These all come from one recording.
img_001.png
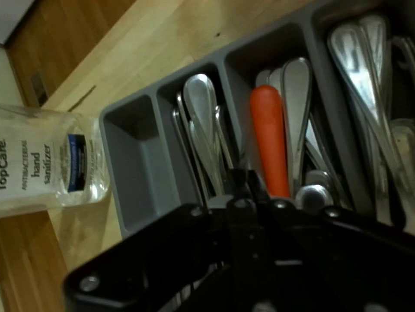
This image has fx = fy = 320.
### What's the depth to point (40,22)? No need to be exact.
185 centimeters

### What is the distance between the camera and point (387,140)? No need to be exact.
20 centimeters

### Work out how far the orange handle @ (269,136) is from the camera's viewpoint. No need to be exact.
24 centimeters

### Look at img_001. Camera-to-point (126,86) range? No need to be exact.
34 centimeters

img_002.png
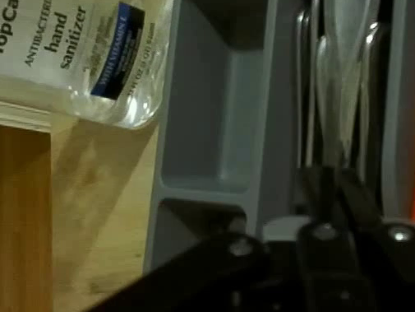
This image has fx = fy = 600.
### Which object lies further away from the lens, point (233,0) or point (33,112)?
point (33,112)

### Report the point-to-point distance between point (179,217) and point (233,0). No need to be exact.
12 centimeters

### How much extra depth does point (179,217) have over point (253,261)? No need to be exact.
21 centimeters

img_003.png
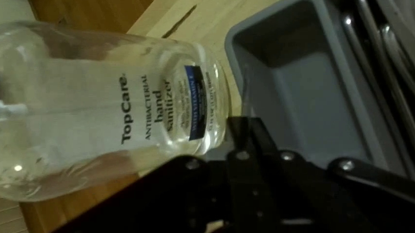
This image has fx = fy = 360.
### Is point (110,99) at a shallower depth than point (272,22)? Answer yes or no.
yes

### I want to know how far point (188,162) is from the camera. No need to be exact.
12 centimeters

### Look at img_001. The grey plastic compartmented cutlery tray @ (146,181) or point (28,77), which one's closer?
the grey plastic compartmented cutlery tray @ (146,181)

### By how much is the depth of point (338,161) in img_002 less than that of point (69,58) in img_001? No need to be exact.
147 centimeters

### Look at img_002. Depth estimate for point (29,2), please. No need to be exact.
30 centimeters

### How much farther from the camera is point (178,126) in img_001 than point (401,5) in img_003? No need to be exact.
7 centimeters

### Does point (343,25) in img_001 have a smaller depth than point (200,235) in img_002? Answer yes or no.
yes

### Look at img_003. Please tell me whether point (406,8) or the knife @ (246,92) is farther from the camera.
the knife @ (246,92)

